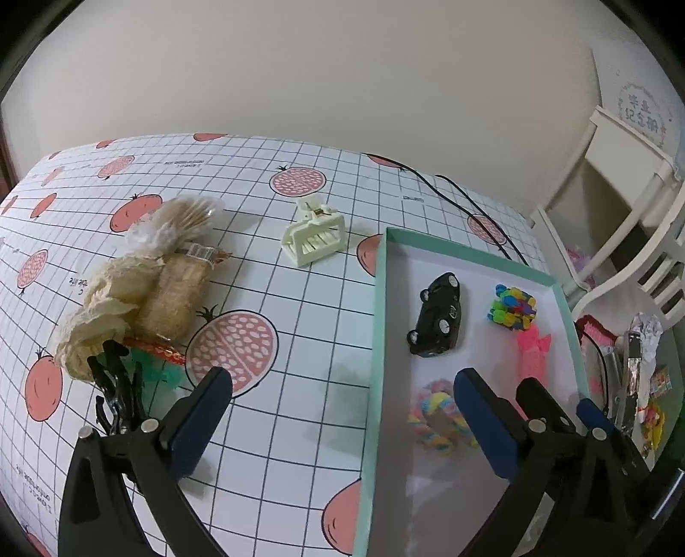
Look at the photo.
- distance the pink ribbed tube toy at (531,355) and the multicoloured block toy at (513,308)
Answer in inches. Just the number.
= 2
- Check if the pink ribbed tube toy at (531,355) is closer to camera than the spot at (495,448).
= no
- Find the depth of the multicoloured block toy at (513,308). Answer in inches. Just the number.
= 8
